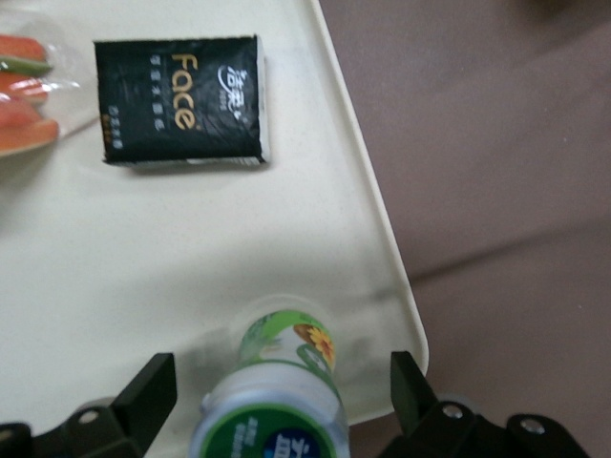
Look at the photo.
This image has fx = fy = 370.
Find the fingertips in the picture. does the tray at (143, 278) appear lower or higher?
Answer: higher
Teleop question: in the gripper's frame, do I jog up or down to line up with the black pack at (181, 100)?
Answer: up
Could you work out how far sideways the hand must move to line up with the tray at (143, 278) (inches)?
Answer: left by 3.1 in
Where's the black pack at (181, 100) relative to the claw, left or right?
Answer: left
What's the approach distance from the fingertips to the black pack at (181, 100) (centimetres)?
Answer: approx. 1.8 cm
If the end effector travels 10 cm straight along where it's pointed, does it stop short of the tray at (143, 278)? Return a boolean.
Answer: false
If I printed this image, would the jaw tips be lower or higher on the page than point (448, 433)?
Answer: higher
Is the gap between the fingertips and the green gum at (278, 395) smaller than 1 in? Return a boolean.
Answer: false
